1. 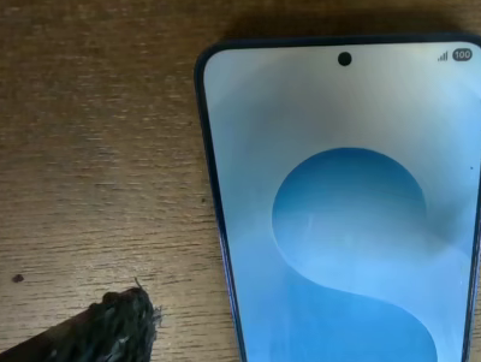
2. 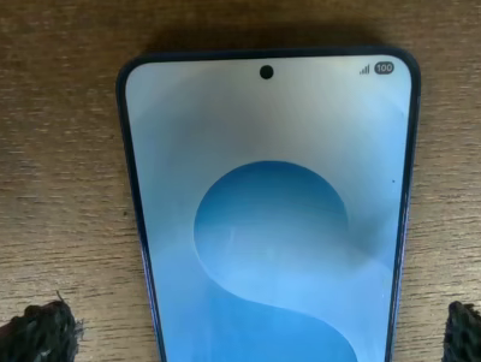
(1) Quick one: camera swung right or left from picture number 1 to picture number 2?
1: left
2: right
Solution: 2
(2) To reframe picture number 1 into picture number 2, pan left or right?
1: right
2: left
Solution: 1
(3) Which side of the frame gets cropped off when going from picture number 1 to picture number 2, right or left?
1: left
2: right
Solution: 1
